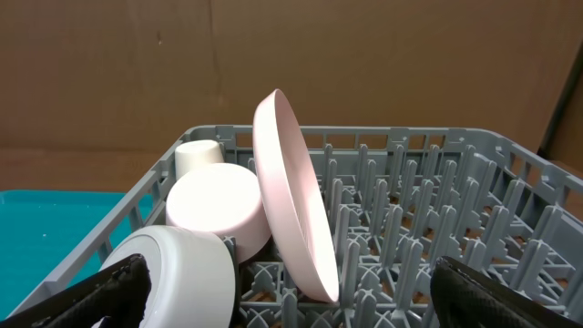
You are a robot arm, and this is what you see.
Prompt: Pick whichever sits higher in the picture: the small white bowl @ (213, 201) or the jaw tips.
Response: the small white bowl @ (213, 201)

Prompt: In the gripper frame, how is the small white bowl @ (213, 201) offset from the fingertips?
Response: 0.076 meters to the left, 0.085 meters down, 0.177 meters forward

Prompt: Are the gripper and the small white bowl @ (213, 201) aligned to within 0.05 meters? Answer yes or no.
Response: no

